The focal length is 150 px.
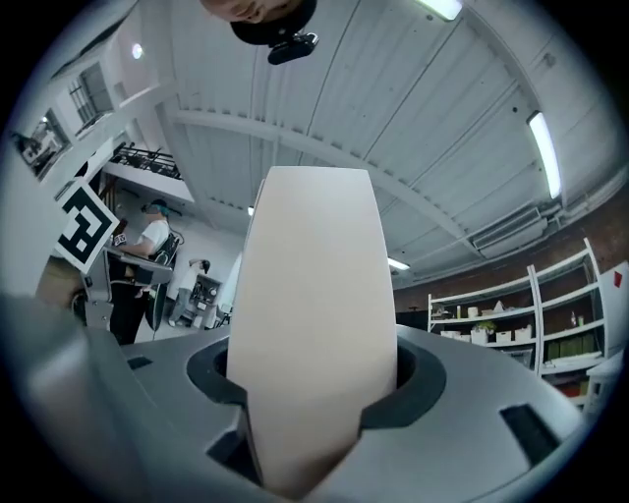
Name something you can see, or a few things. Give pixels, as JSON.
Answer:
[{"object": "panel", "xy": [315, 295]}]

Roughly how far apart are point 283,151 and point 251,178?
0.793 metres

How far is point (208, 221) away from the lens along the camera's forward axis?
12.115 feet

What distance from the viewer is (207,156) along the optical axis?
6.185 feet

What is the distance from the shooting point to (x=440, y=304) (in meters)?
2.400

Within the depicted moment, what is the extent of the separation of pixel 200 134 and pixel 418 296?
586.7 cm

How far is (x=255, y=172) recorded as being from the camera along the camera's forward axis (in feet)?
6.769

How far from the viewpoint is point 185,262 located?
11.244 feet

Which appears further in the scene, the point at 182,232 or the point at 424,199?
the point at 182,232

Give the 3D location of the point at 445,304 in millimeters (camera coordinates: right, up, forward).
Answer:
(2668, -1183, 2299)

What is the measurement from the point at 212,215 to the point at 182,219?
168.5cm

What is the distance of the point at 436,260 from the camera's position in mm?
2778

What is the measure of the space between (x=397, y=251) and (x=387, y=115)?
2568 mm

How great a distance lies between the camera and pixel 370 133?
1299 millimetres

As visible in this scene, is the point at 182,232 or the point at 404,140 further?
the point at 182,232

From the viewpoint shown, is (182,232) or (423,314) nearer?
(423,314)

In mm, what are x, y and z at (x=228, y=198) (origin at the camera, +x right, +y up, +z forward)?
(-1750, 961, 2699)

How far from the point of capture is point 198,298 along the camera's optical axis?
3094 millimetres
